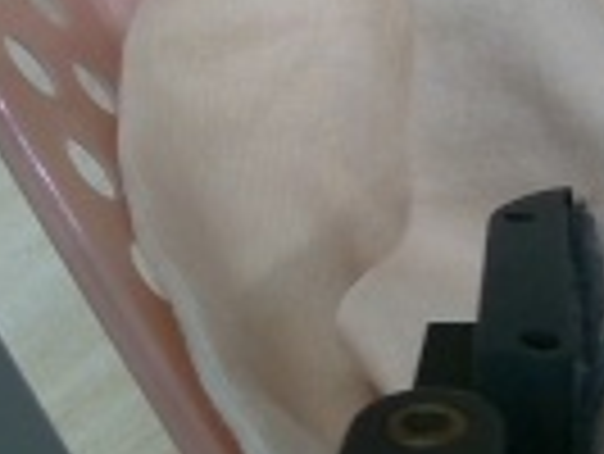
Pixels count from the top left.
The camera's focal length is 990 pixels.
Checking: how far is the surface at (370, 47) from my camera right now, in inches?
5.5 in from the camera.
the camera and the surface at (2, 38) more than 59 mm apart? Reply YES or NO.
YES.
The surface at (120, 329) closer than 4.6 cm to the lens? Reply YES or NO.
NO.
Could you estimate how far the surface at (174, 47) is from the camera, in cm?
I'd estimate 14.5 cm.
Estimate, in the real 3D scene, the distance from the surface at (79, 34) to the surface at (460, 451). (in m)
Best guess: 0.106 m.
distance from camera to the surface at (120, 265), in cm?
The camera is 12.0 cm from the surface at (120, 265).
